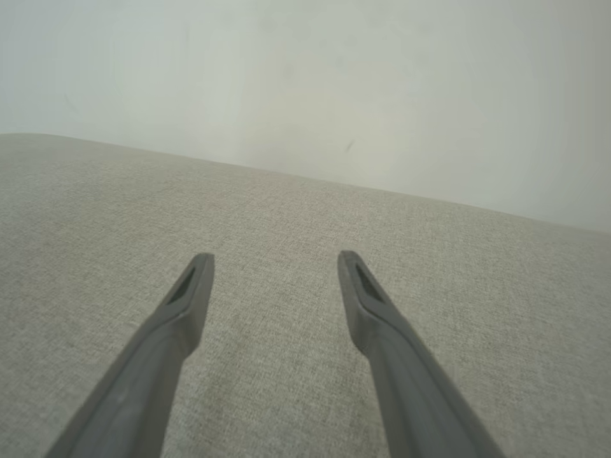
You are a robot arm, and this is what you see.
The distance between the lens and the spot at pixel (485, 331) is 15.2 centimeters.
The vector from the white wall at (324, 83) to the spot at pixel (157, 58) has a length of 28.6 centimeters.
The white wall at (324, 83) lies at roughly 43.7 centimeters from the camera.
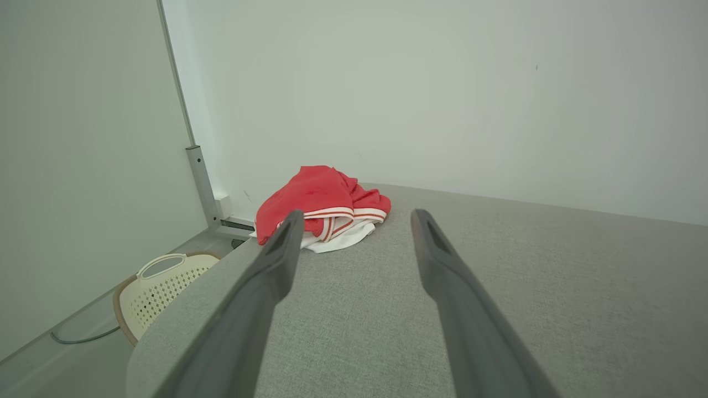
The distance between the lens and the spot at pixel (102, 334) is 70.0 centimeters.
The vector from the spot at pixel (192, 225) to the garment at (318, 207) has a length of 80.5 centimeters.
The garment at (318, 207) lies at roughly 38.1 centimeters from the camera.
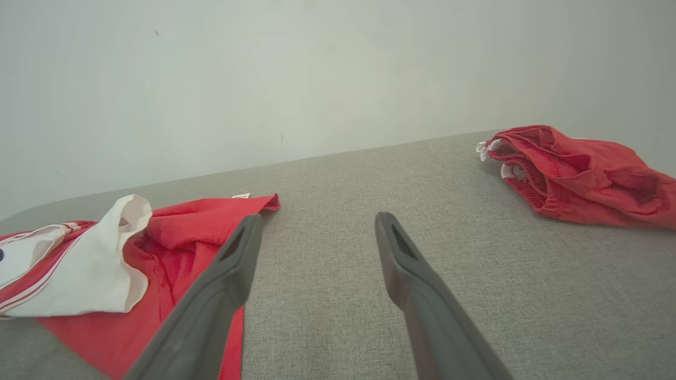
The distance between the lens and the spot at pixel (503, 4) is 53.1 centimeters.
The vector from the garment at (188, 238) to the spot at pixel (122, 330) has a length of 9.0 centimeters.
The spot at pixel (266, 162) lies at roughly 66.2 centimeters from the camera.
